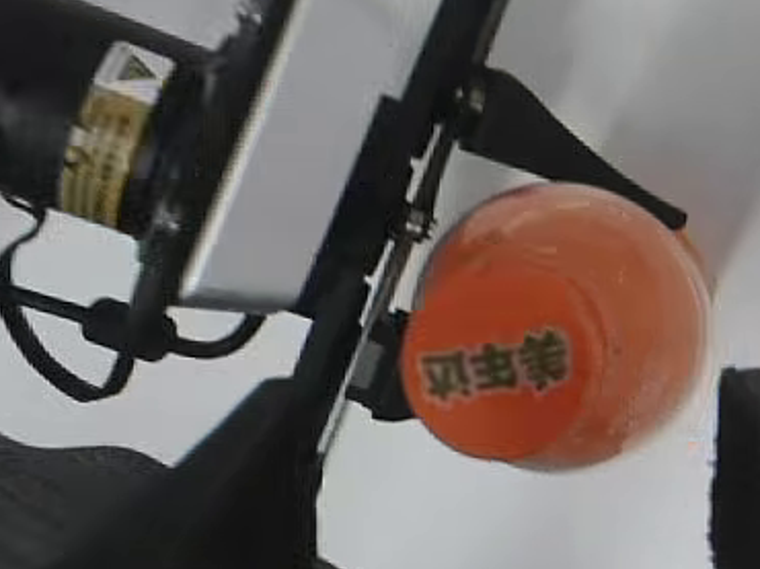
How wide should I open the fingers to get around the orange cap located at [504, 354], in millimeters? about 29 millimeters
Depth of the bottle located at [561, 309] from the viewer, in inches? about 5.7 inches
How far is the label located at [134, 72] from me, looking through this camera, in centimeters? about 25.1 centimeters
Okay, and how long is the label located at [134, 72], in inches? about 1.8 inches
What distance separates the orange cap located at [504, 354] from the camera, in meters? about 0.143 meters
